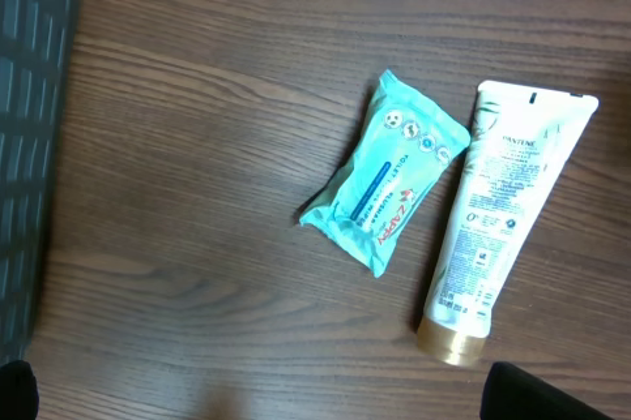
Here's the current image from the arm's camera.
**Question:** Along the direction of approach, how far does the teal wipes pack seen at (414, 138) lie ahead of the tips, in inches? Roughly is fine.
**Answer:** 9 in

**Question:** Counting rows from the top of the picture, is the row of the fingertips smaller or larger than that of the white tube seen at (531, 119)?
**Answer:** larger

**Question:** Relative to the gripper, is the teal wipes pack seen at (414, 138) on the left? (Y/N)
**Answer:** N

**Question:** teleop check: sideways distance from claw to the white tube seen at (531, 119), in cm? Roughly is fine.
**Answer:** 21 cm to the right

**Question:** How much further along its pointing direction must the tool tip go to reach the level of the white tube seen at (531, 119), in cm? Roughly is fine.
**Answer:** 25 cm

